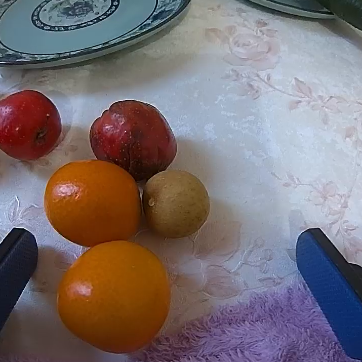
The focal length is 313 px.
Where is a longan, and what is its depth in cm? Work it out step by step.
Location: (176, 204)
Endpoints: (176, 169), (176, 238)
Apparent size = 238 - 169 = 69 px
Actual size ≈ 2.4 cm
Distance = focal length × actual size / apparent size = 313 × 2.4 / 69 = 10.9 cm
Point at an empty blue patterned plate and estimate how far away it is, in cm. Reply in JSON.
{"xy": [77, 10], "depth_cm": 20.9}
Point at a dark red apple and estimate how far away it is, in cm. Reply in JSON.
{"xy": [133, 140], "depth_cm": 11.1}
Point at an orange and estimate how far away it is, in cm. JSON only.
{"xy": [113, 296], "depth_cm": 7.7}
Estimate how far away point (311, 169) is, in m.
0.135
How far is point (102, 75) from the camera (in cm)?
17.0
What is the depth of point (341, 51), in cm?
19.2
